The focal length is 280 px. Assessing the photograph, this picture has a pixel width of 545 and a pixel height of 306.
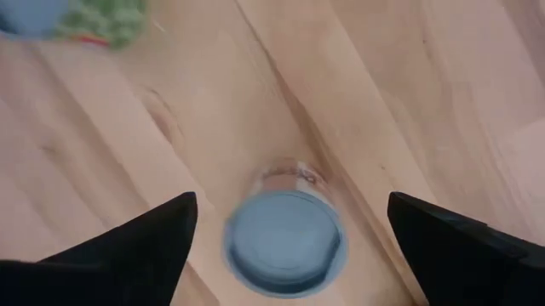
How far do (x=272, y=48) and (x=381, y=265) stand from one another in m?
0.169

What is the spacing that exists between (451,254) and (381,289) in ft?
0.496

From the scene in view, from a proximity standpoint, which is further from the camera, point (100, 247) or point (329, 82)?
point (329, 82)

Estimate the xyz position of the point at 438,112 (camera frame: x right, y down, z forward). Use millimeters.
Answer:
(104, -26, 169)

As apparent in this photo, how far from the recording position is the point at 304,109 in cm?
17.8

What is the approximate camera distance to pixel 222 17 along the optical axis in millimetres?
171

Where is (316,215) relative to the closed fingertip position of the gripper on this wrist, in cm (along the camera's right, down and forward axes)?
(1.3, 1.2, 2.9)

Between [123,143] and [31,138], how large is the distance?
0.076m

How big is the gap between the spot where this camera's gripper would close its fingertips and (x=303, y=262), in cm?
5.4

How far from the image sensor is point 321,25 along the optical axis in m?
0.165

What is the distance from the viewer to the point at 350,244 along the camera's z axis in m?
0.198

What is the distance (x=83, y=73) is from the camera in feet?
0.624

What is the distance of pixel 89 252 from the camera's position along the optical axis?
6.1cm

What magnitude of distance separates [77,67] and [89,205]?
104 millimetres

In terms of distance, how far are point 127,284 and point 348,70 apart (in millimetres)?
157

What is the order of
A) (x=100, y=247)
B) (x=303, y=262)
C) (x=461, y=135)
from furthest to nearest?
(x=461, y=135) > (x=303, y=262) > (x=100, y=247)

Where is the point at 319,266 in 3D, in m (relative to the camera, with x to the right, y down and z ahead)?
(0.026, 0.059, 0.145)

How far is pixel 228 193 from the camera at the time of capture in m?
0.199

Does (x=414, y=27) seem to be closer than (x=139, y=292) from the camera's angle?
No

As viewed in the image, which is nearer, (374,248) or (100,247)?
(100,247)

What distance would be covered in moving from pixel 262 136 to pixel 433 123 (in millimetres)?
108

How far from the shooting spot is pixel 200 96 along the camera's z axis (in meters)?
0.184

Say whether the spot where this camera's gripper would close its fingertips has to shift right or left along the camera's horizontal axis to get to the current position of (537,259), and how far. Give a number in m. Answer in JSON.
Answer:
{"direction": "right", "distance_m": 0.046}

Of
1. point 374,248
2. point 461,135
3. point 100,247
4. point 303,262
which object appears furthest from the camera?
point 374,248

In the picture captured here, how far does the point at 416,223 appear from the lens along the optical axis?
3.51 inches

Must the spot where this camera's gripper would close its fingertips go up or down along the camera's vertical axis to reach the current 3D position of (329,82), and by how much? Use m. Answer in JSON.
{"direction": "up", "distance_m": 0.063}

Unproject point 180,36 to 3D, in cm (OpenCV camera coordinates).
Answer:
(-5.8, -7.6, 17.6)
